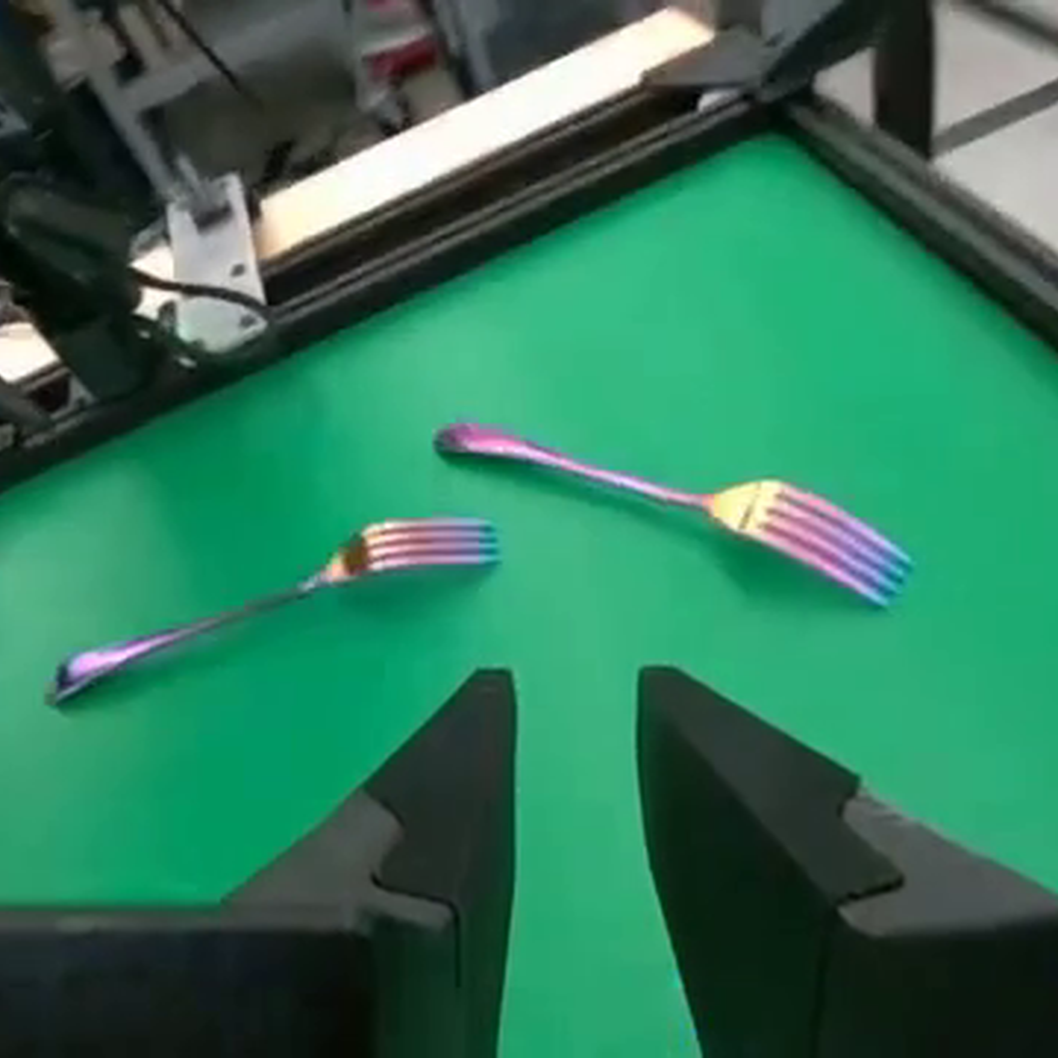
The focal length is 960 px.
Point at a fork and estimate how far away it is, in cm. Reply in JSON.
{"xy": [398, 545], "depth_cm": 36.7}
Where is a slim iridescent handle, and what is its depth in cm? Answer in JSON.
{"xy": [468, 439], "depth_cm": 41.1}
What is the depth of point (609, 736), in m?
0.309
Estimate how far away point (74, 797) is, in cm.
35.9
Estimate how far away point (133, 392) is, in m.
0.495
